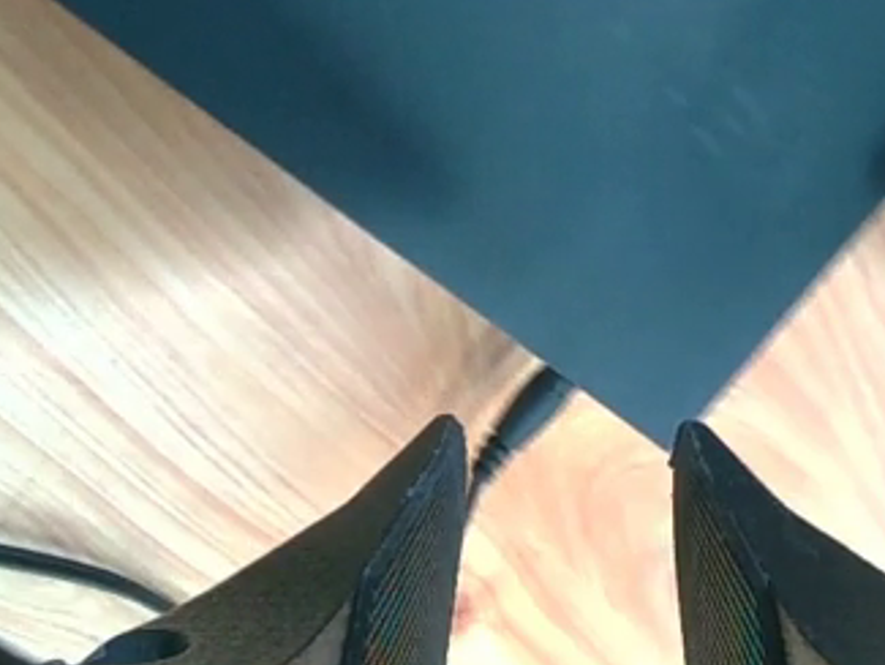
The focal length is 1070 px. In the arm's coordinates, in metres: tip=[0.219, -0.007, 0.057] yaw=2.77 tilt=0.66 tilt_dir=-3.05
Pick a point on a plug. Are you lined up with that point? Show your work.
Plug: pixel (516, 410)
Spot straight below the gripper: (403, 279)
Offset right in the image ≈ 0.015 m
Offset up in the image ≈ -0.027 m
Image right, in the arm's axes = (cos(yaw), sin(yaw)) = (cos(2.77), sin(2.77)) = (-0.932, 0.363)
Image up, in the arm's axes = (-sin(yaw), cos(yaw)) = (-0.363, -0.932)
Move = offset right · image right + offset up · image up = 0.015 · (-0.932, 0.363) + (-0.027) · (-0.363, -0.932) = (-0.004, 0.031) m
Target = tip + move = (0.219, -0.007) + (-0.004, 0.031) = (0.215, 0.024) m
Length of the move = √((-0.004)² + 0.031²) = 0.031 m
Lined up (within 0.02 m)? 0.031 ≥ 0.02, so no
